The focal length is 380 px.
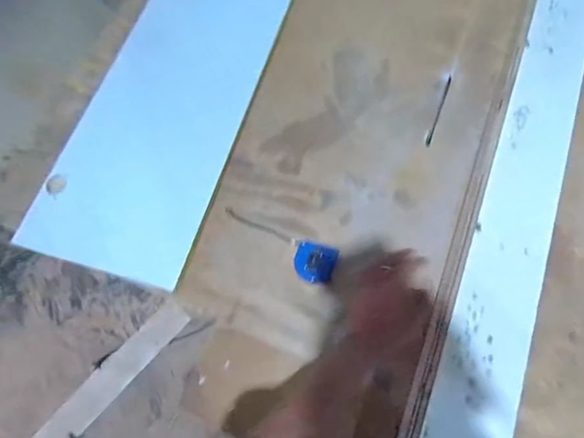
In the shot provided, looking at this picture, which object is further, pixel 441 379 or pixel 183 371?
pixel 183 371

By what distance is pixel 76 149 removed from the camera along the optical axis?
28.42 inches

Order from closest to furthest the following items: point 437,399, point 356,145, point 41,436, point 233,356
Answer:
point 437,399, point 233,356, point 356,145, point 41,436

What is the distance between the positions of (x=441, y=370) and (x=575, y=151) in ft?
1.502

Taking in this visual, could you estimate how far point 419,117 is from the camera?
71.8 cm

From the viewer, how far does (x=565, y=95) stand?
2.261 ft

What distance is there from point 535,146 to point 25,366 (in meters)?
1.740

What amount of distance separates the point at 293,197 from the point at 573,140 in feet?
1.687

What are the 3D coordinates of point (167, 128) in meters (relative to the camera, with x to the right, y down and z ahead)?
(-0.267, -0.196, 0.846)

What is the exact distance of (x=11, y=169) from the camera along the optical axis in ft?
2.354

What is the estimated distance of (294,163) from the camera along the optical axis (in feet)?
2.296

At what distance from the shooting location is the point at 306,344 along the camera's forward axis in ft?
1.927

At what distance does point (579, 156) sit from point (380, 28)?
47.0 centimetres

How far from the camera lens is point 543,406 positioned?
0.533 m

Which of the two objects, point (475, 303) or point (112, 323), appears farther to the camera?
point (112, 323)

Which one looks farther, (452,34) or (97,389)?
(97,389)

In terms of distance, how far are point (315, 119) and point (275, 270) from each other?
29.1 cm

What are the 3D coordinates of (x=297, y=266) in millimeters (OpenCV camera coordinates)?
(9, 76, 612)

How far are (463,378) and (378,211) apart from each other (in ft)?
0.958

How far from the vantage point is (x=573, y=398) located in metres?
0.535

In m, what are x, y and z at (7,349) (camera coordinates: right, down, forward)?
(-1.031, 0.474, 1.453)

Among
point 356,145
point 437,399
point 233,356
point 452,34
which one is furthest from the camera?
point 452,34

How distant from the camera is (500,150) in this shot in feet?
2.087
